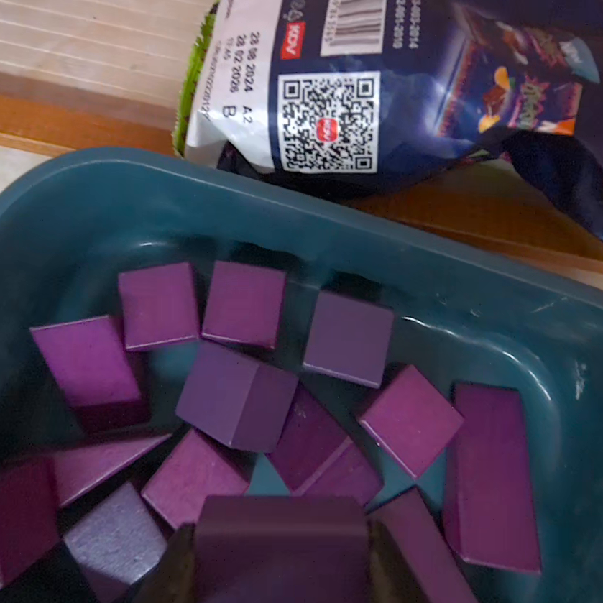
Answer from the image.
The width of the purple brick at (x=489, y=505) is 1.3 inches.
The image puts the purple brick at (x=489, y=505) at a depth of 7.3 inches.
